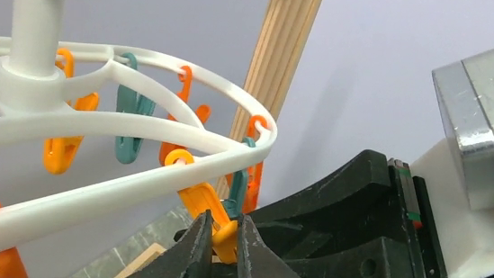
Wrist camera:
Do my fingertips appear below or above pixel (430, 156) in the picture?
below
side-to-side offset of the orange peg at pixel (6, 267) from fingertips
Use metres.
left 0.064 m
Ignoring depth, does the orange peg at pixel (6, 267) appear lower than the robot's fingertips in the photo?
yes
